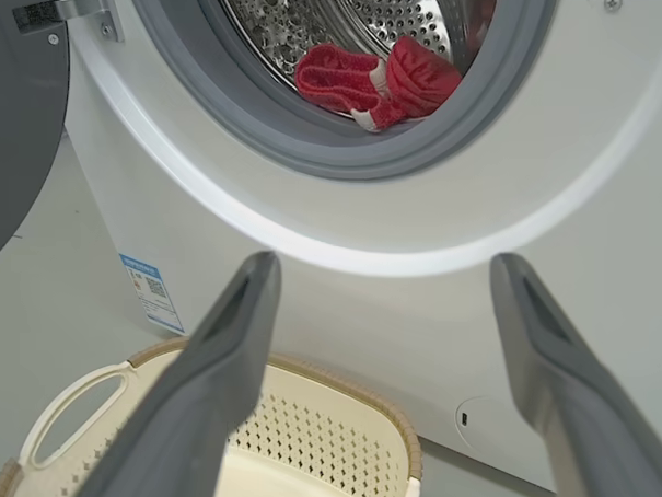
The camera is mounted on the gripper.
(1) Camera-wise, the spot at (x=508, y=185) or the spot at (x=74, y=31), which is closer? Tell me briefly.
Solution: That would be the spot at (x=508, y=185).
(2) In this picture, how far from the camera is the spot at (x=545, y=11)? Tell me briefly.
Solution: Depth: 10.0 inches.
(3) Which one is deeper in the image, the spot at (x=148, y=255) or the spot at (x=437, y=285)? Tell me briefly.
Solution: That's the spot at (x=148, y=255).
